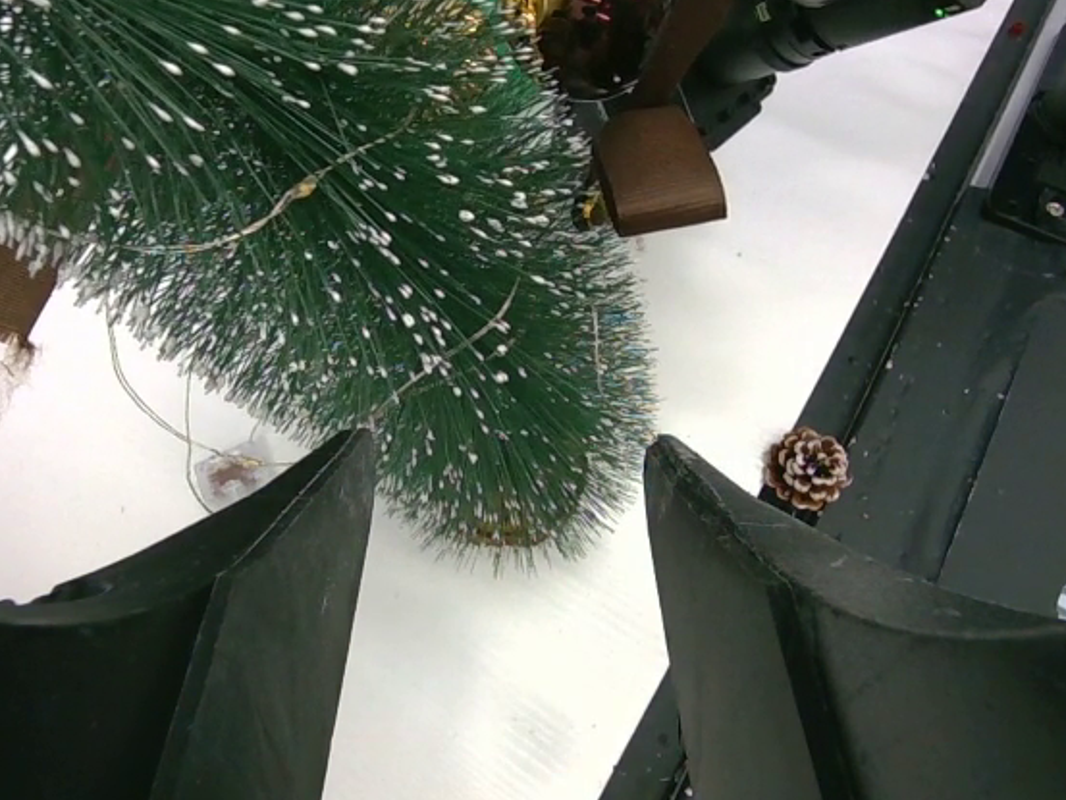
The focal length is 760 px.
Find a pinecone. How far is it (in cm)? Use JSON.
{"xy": [808, 463], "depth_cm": 38.1}
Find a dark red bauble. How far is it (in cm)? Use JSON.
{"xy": [594, 39], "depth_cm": 15.6}
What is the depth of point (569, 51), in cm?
15.6
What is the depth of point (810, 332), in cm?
43.1
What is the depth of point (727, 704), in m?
0.09
